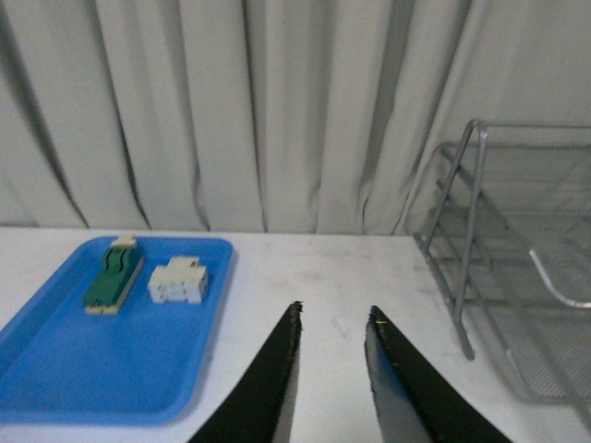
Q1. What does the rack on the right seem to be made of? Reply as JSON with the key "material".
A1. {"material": "metal"}

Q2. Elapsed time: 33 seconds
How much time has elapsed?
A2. 33 seconds

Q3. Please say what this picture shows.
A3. A white tabletop in front of a pale curtain holds a blue tray with a couple of small block-like objects on the left and a grey wire rack on the right, with dark gripper tips at the bottom.

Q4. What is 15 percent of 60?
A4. It's 9

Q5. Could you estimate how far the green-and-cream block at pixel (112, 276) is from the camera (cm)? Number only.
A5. 54.5

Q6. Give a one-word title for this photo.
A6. Workspace

